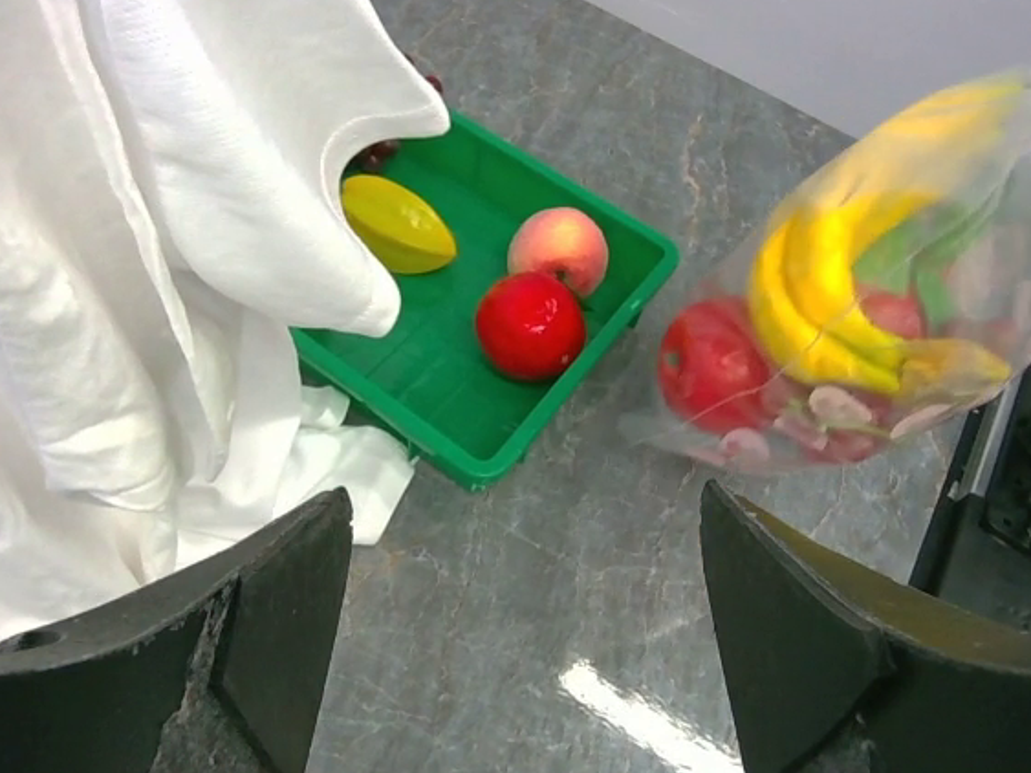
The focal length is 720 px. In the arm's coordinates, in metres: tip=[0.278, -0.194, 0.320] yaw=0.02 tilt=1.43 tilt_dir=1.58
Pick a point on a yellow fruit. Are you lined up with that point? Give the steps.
Yellow fruit: pixel (401, 229)
Where the gripper would land if it went straight down: (476, 727)
Gap right in the picture ≈ -0.068 m
Gap up in the picture ≈ 0.327 m
Picture right, in the arm's axes = (cos(yaw), sin(yaw)) = (cos(0.02), sin(0.02)) = (1.000, 0.020)
Picture up, in the arm's axes = (-sin(yaw), cos(yaw)) = (-0.020, 1.000)
Move = gap right × picture right + gap up × picture up = -0.068 × (1.000, 0.020) + 0.327 × (-0.020, 1.000) = (-0.075, 0.326) m
Target = tip + move = (0.278, -0.194) + (-0.075, 0.326) = (0.203, 0.132) m
Distance to move = √((-0.075)² + 0.326²) = 0.335 m
Lined up (within 0.02 m)? 0.335 ≥ 0.02, so no
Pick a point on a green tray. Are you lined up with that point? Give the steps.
Green tray: pixel (425, 380)
Where the gripper would land if it went straight down: (476, 727)
Gap right in the picture ≈ -0.045 m
Gap up in the picture ≈ 0.230 m
Picture right, in the arm's axes = (cos(yaw), sin(yaw)) = (cos(0.02), sin(0.02)) = (1.000, 0.020)
Picture up, in the arm's axes = (-sin(yaw), cos(yaw)) = (-0.020, 1.000)
Move = gap right × picture right + gap up × picture up = -0.045 × (1.000, 0.020) + 0.230 × (-0.020, 1.000) = (-0.050, 0.229) m
Target = tip + move = (0.278, -0.194) + (-0.050, 0.229) = (0.228, 0.035) m
Distance to move = √((-0.050)² + 0.229²) = 0.234 m
Lined up (within 0.02 m)? 0.234 ≥ 0.02, so no
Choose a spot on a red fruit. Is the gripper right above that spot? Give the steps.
Red fruit: pixel (531, 328)
Where the gripper would land if it went straight down: (476, 727)
Gap right in the picture ≈ 0.026 m
Gap up in the picture ≈ 0.234 m
Picture right, in the arm's axes = (cos(yaw), sin(yaw)) = (cos(0.02), sin(0.02)) = (1.000, 0.020)
Picture up, in the arm's axes = (-sin(yaw), cos(yaw)) = (-0.020, 1.000)
Move = gap right × picture right + gap up × picture up = 0.026 × (1.000, 0.020) + 0.234 × (-0.020, 1.000) = (0.021, 0.235) m
Target = tip + move = (0.278, -0.194) + (0.021, 0.235) = (0.299, 0.041) m
Distance to move = √(0.021² + 0.235²) = 0.236 m
Lined up (within 0.02 m)? 0.236 ≥ 0.02, so no
